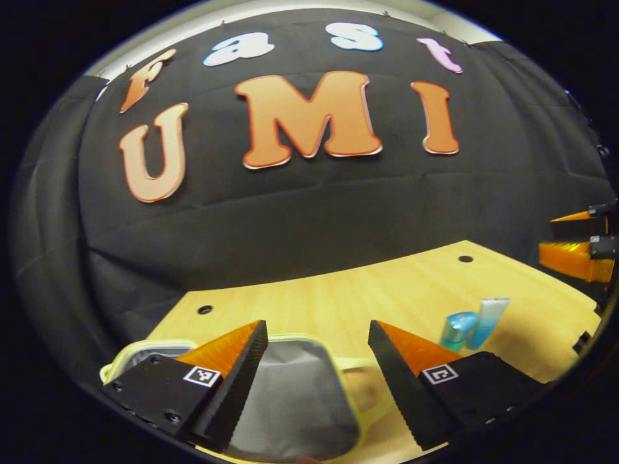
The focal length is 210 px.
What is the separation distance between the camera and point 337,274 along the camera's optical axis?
67.7 cm

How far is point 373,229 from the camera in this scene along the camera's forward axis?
0.626 metres

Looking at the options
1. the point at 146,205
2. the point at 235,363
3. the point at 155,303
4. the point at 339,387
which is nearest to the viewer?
the point at 235,363

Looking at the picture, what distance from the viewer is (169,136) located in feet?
1.466

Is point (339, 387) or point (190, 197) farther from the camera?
point (190, 197)

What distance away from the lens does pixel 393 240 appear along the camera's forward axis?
647 mm

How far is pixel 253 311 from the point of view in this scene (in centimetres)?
54.0

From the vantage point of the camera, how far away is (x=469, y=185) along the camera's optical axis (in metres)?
0.580

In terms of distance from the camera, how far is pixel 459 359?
0.060 metres

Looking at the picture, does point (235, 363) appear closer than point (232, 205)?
Yes

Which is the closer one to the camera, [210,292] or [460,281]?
[460,281]

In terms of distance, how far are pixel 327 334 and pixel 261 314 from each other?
8.28 inches

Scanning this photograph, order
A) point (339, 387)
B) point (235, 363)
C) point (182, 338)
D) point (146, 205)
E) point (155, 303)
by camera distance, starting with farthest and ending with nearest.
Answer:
point (155, 303) → point (146, 205) → point (182, 338) → point (339, 387) → point (235, 363)

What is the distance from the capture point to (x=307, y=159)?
0.530 metres

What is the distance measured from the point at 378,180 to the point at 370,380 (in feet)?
1.853

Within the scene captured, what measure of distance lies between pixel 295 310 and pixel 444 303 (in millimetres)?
394

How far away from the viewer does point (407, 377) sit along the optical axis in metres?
0.064

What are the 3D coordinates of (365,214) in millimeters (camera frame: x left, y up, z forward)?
(-168, 61, 605)

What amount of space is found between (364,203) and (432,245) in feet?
1.103

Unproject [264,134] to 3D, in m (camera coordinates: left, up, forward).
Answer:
(0.122, 0.297, 0.488)

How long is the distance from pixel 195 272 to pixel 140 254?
25.1 centimetres

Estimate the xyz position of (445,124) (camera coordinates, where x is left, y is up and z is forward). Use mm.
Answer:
(-455, 422, 496)

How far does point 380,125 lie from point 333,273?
55.8cm
